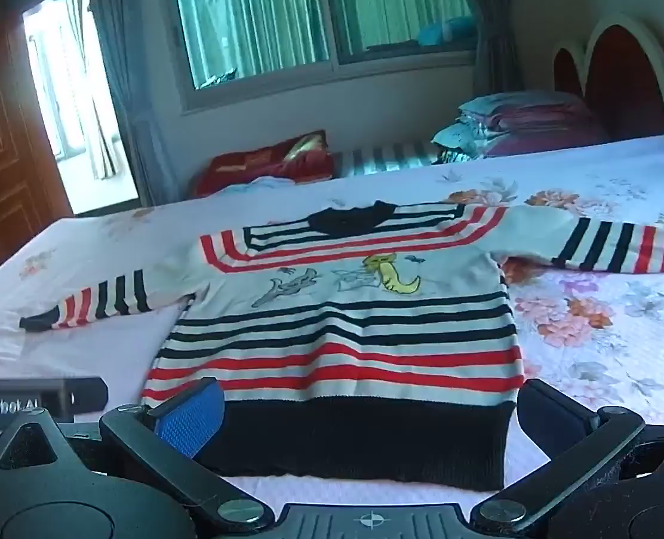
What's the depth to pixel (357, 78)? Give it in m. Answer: Pixel (357, 78) appears at a camera distance of 2.18 m.
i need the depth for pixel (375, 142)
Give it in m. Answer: The camera sees pixel (375, 142) at a depth of 2.30 m.
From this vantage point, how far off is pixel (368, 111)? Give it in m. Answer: In camera coordinates, pixel (368, 111) has a depth of 2.24 m.
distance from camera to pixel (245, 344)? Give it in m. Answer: Looking through the camera, pixel (245, 344) is about 0.53 m away.
